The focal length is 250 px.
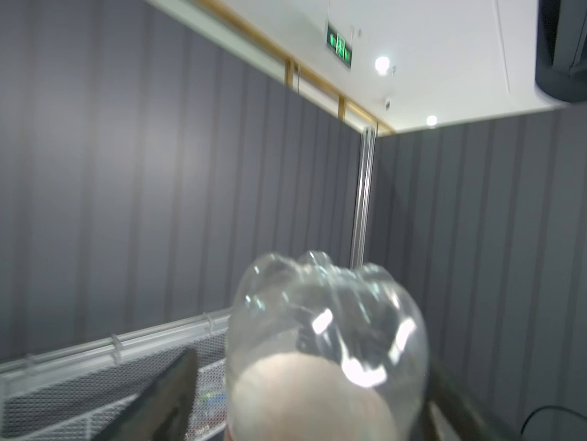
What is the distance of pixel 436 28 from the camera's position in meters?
1.32

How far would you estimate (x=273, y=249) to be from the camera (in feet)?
1.94

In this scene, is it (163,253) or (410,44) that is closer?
(163,253)

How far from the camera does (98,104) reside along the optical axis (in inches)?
13.52

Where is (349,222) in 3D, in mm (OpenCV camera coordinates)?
(189, 5, 822)

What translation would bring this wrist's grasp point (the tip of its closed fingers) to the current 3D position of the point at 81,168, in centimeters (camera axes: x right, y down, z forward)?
(-28.3, -11.5, 24.5)

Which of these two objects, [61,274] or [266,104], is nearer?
[61,274]

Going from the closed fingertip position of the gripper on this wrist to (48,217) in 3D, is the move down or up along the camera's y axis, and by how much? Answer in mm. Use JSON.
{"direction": "up", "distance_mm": 55}

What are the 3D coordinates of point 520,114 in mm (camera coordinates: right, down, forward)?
(547, -237, 571)

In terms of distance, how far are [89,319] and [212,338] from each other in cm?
19.0

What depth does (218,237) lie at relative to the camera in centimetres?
48.6

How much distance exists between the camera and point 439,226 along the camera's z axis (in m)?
0.68

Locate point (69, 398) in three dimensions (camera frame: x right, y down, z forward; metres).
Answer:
(-0.289, 0.215, 0.332)

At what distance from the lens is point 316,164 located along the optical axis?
0.67 meters

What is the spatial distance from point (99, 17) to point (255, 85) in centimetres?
24.8

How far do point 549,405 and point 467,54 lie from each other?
1.75 metres

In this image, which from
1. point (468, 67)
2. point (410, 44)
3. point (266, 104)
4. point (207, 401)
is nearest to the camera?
point (207, 401)

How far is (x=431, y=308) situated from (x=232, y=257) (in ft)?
1.86

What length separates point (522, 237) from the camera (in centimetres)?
55.9

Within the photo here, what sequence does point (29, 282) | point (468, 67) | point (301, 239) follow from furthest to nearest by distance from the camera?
point (468, 67) → point (301, 239) → point (29, 282)

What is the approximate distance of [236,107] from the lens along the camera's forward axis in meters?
0.48

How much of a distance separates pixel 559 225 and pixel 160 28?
84.6 centimetres

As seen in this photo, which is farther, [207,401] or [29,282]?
[207,401]

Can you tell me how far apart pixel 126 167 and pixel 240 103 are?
0.23 metres

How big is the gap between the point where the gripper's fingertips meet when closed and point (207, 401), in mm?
415

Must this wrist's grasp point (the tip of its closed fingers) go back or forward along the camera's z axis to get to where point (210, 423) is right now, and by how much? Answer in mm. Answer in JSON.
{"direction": "forward", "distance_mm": 284}

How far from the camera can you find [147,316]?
41.3 centimetres
